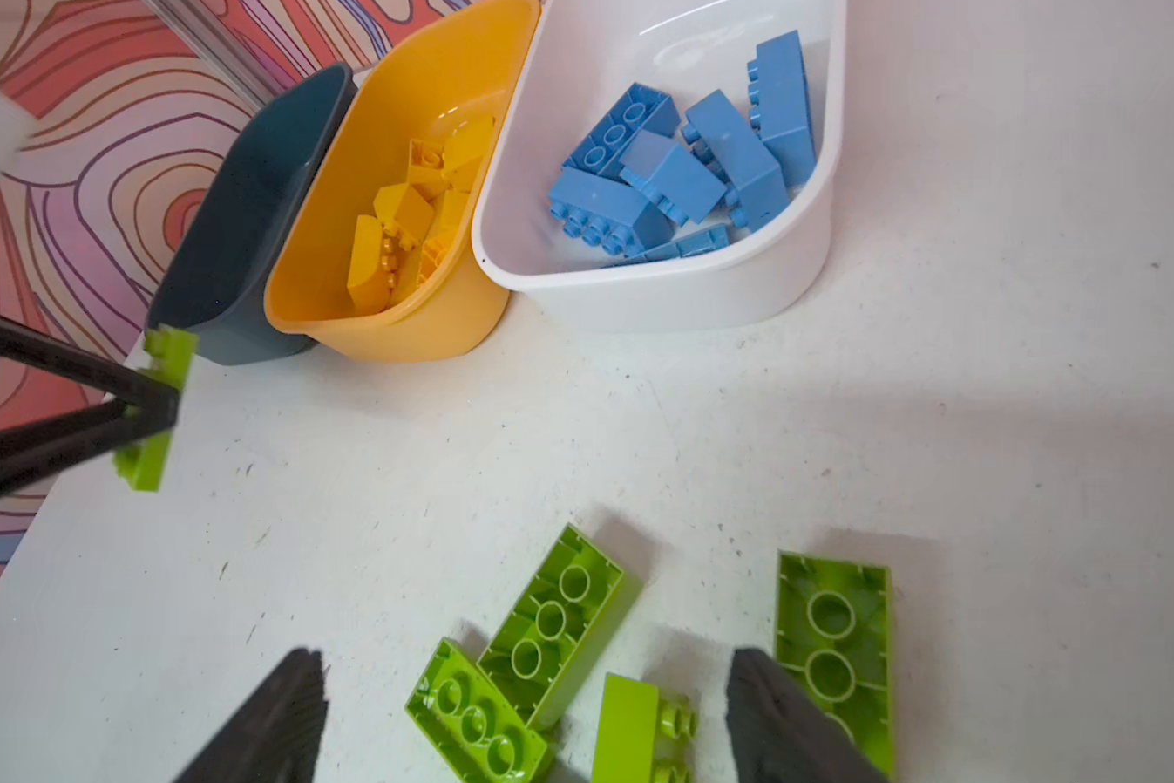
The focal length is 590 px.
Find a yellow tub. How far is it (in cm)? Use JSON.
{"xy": [442, 81], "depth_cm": 46.3}
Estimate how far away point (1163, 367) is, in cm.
18.3
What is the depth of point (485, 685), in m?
0.237
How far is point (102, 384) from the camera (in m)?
0.223
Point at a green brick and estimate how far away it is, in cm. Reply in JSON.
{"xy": [570, 608], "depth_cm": 22.8}
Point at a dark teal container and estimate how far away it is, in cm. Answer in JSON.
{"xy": [210, 259], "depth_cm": 51.4}
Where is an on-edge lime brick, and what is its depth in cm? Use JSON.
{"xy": [459, 710], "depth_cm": 23.9}
